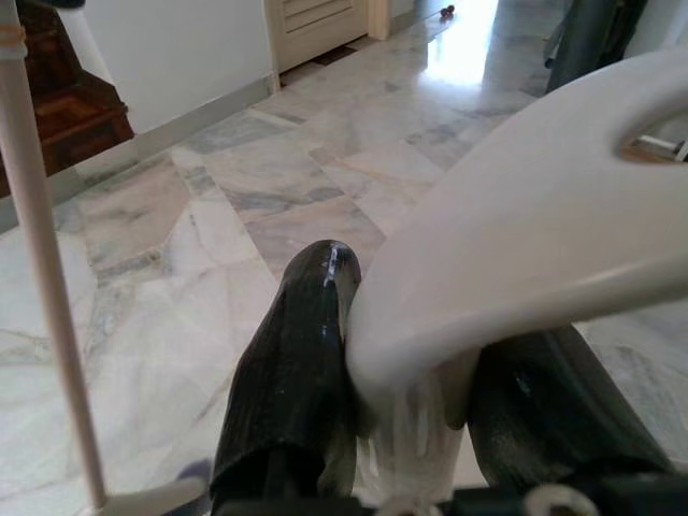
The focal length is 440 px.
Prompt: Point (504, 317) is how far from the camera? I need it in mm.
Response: I'd say 74 mm.

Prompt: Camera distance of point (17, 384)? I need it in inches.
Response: Approximately 33.5 in.

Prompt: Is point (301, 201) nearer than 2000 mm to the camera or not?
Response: yes

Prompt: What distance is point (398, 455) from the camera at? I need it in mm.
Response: Around 76 mm.

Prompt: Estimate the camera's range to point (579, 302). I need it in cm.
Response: It's roughly 6.9 cm from the lens.

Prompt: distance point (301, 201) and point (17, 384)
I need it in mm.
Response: roughly 749 mm

